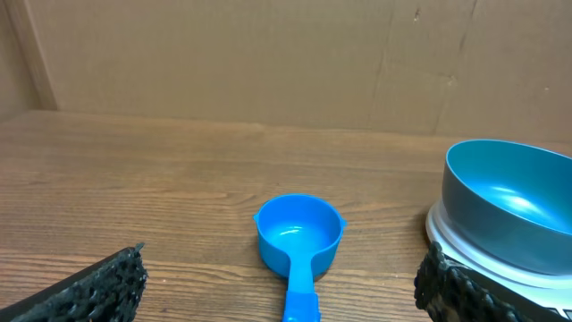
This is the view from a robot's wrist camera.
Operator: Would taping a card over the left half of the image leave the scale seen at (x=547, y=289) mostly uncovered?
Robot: yes
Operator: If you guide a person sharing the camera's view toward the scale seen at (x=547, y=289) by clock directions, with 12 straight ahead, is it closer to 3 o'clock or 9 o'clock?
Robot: 3 o'clock
